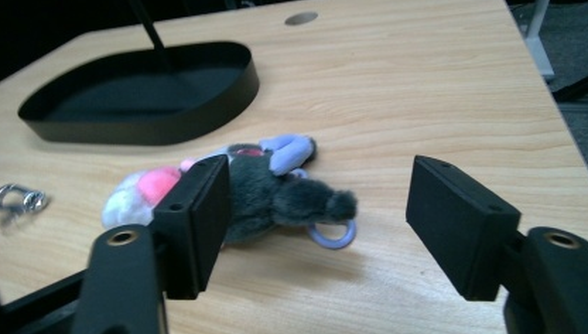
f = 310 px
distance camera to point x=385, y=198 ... 186 mm
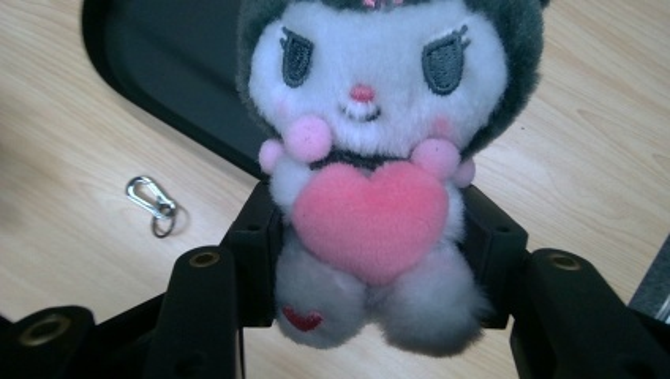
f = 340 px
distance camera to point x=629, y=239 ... 303 mm
